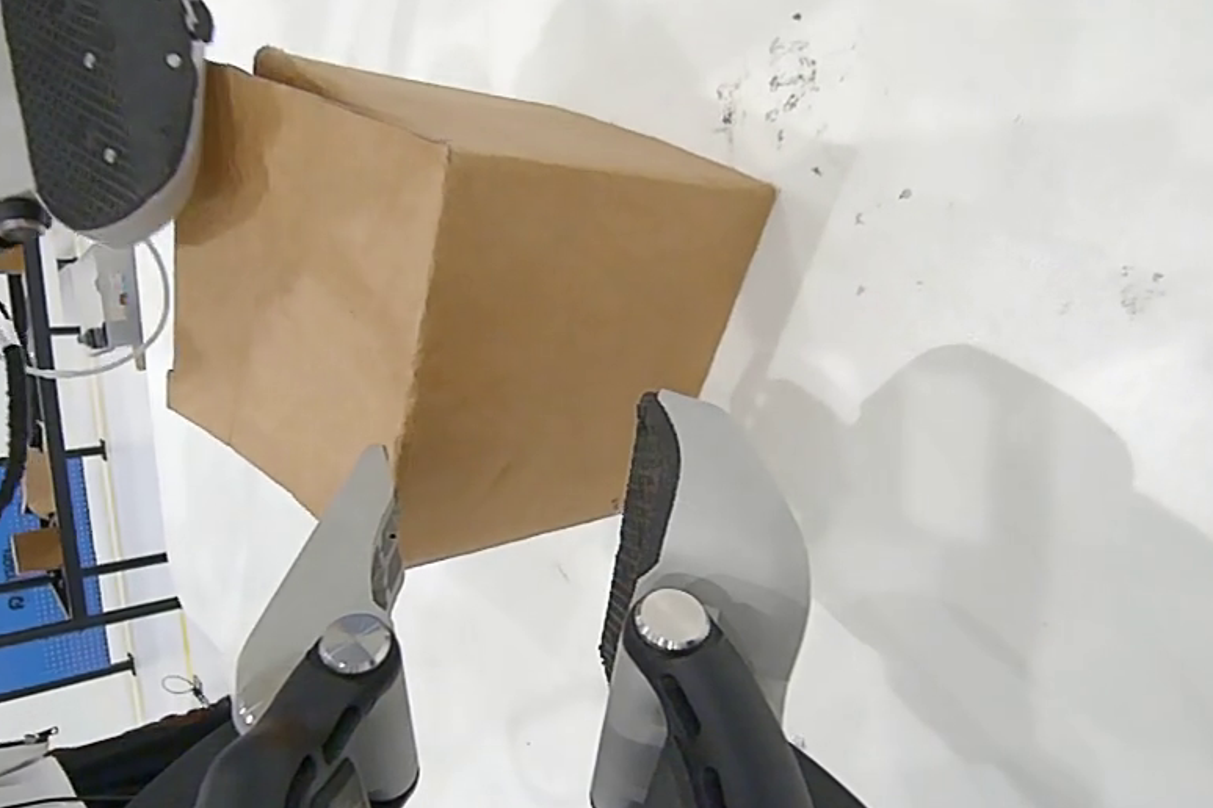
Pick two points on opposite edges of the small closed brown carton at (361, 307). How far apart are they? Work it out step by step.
Physical size ≈ 11.4 cm
Edges: (176, 265), (702, 387)
Size in the image = √((702 − 176)² + (387 − 265)²) = 540 px
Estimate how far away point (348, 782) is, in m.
0.08
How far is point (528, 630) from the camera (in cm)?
24.1
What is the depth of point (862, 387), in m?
0.14
